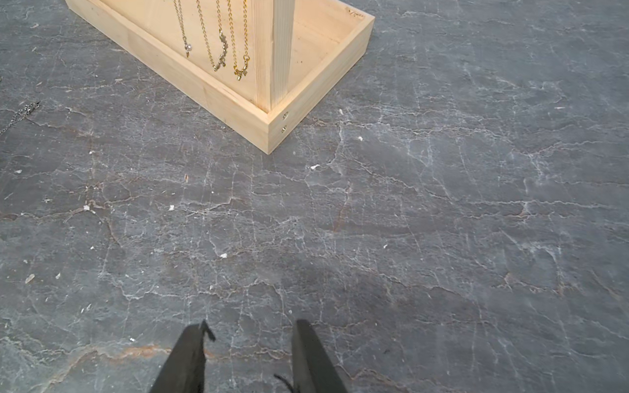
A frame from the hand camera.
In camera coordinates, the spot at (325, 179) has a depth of 26.5 cm.
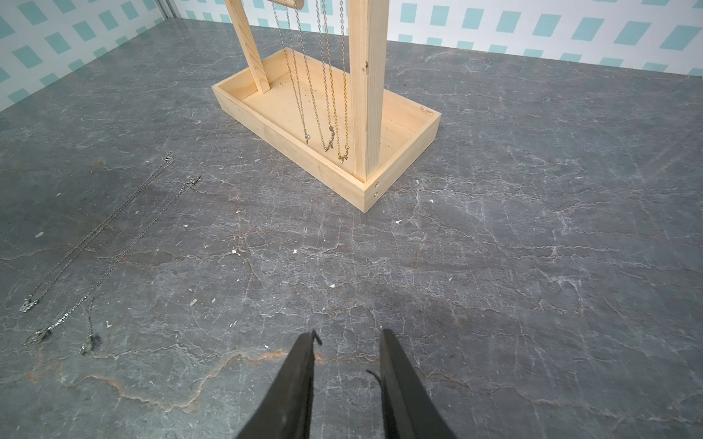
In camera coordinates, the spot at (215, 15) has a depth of 64.1 cm.
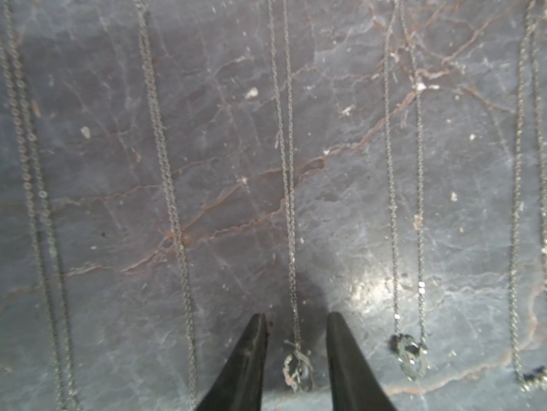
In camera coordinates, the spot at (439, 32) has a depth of 9.1 cm.
